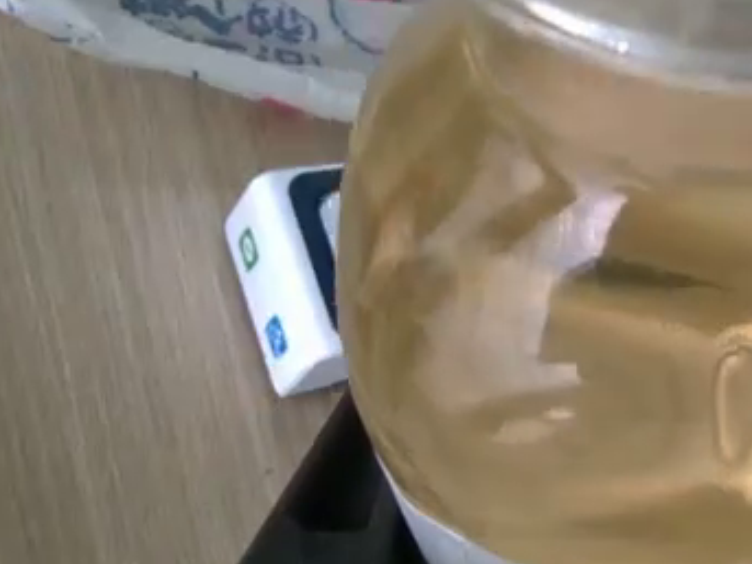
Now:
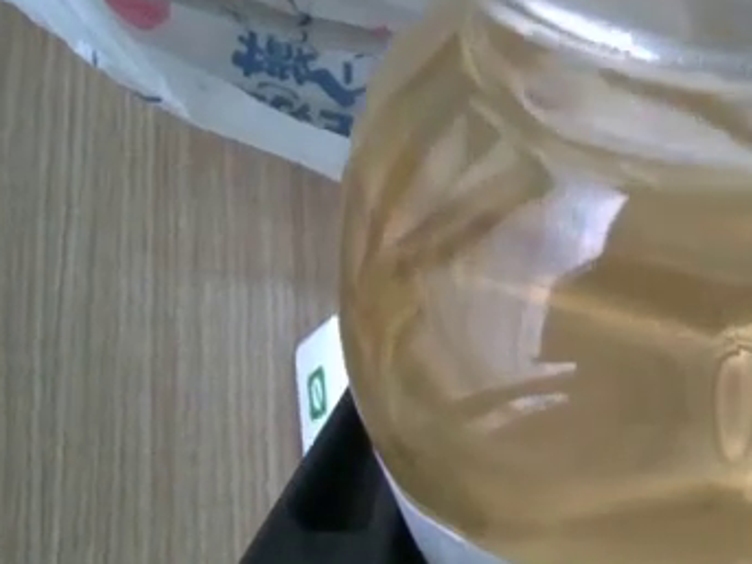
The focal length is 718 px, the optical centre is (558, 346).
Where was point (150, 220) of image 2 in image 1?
[81, 137]
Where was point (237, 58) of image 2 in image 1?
[124, 1]
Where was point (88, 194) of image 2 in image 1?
[27, 120]
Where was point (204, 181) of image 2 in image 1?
[119, 103]
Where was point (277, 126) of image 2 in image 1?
[173, 40]
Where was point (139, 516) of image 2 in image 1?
[125, 355]
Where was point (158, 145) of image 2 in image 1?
[74, 78]
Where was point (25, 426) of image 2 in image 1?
[21, 297]
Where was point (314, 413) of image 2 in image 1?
[246, 263]
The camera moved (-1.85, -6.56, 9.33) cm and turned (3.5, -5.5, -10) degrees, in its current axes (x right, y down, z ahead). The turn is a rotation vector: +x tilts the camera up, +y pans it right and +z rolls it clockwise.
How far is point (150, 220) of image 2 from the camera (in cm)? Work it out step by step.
Same point in image 1: (81, 137)
Lens distortion: small
Without the rotation = (81, 137) rotated by (-3.5, 5.5, 10) degrees = (218, 126)
Disparity in y = 126 - 220 = -94 px
Pixels from centre = 126 - 346 = -220 px
Depth = (focal length * move down - pixels from centre * move ahead) / disparity = (718 * (-6.56) - (-220) * 9.33) / (-94) = (-4710.08 - (-2052.6)) / (-94) = -2657.48 / (-94) = 28.3 cm
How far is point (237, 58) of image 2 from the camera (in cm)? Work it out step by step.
Same point in image 1: (124, 1)
Lens distortion: small
Without the rotation = (124, 1) rotated by (-3.5, 5.5, 10) degrees = (280, 9)
Disparity in y = 9 - 58 = -49 px
Pixels from centre = 9 - 346 = -337 px
Depth = (focal length * move down - pixels from centre * move ahead) / disparity = (718 * (-6.56) - (-337) * 9.33) / (-49) = (-4710.08 - (-3144.21)) / (-49) = -1565.87 / (-49) = 32.0 cm
